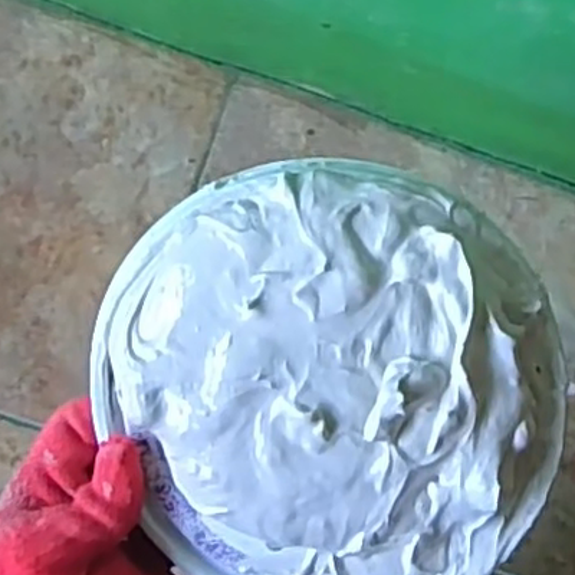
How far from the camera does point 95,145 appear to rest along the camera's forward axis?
54.9 cm

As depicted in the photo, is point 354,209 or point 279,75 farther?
point 279,75

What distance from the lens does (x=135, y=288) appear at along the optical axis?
0.32 metres

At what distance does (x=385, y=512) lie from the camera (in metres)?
0.32

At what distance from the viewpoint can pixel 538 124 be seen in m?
0.49

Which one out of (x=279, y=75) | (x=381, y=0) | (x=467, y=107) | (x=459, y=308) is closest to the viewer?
(x=459, y=308)

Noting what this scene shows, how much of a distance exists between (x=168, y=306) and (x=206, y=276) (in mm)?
18

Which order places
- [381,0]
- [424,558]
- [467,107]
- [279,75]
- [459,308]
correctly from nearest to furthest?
[459,308]
[424,558]
[381,0]
[467,107]
[279,75]

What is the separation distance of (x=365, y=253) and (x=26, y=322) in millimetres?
297

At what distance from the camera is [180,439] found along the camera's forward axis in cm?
32.0

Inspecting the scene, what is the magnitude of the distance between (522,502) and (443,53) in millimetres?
228

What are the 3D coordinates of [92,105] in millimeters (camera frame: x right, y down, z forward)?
(-115, -108, 552)

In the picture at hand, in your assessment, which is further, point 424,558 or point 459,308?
point 424,558

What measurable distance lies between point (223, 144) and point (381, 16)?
152 mm

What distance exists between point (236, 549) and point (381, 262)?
0.13 m

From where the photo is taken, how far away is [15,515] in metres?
0.35

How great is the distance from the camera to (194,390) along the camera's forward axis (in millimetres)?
313

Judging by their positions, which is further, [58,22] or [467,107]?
[58,22]

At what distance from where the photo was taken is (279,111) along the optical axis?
21.97 inches

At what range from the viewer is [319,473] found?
312 millimetres

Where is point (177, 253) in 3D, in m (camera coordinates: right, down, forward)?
(-0.038, -0.011, 0.319)

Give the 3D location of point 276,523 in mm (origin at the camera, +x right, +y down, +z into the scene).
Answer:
(-4, 86, 322)

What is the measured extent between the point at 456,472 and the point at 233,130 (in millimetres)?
307
